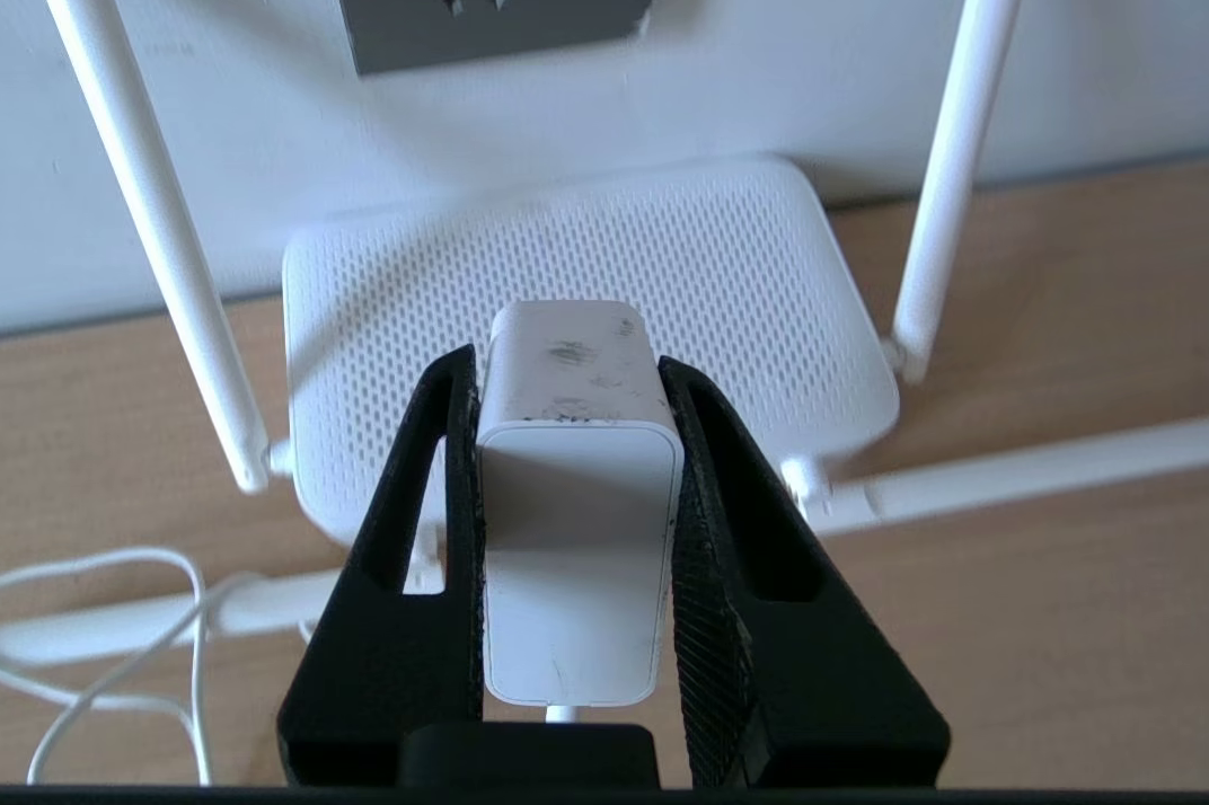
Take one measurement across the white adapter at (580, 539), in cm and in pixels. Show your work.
Actual size ≈ 7.0 cm
Endpoints: (580, 301), (580, 705)
Apparent size = 705 − 301 = 404 px
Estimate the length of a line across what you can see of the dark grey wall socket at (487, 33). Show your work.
Actual size ≈ 8.1 cm
Endpoints: (350, 33), (636, 33)
Apparent size = 636 − 350 = 286 px
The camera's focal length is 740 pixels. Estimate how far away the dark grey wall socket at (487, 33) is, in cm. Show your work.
Distance = focal length × actual size ÷ apparent size = 740 × 8.1 ÷ 286 = 21.0 cm
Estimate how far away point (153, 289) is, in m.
0.271
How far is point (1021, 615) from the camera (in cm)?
23.3
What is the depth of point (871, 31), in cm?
22.0
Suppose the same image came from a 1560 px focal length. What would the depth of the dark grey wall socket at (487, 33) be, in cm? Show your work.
Distance = focal length × actual size ÷ apparent size = 1560 × 8.1 ÷ 286 = 44.2 cm
